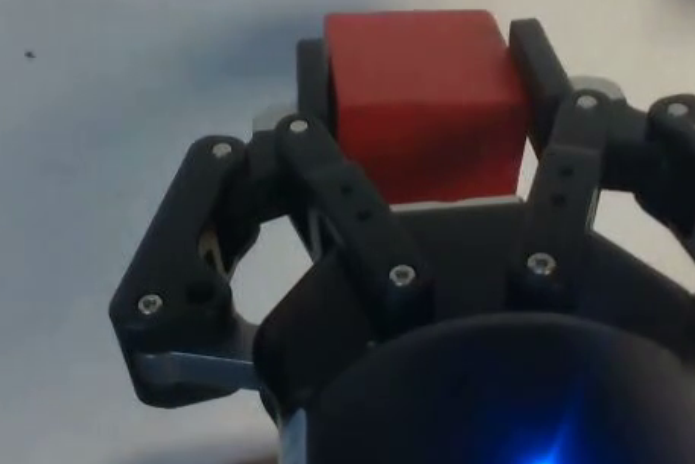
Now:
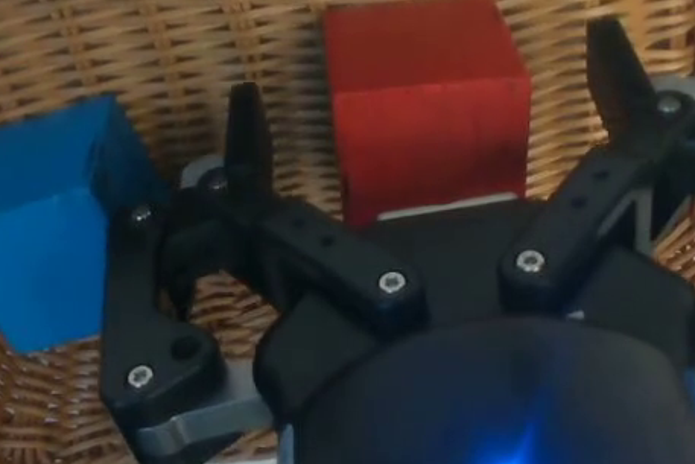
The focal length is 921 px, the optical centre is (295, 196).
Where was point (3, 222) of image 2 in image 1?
out of view
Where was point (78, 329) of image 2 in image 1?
out of view
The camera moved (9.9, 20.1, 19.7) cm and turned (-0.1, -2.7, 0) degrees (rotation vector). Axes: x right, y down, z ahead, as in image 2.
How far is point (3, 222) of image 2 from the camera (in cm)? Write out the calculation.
Same point in image 1: out of view, so can't triangulate
Depth by eye ≈ 24.8 cm
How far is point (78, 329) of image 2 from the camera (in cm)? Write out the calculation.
Same point in image 1: out of view, so can't triangulate
Depth by eye ≈ 27.1 cm
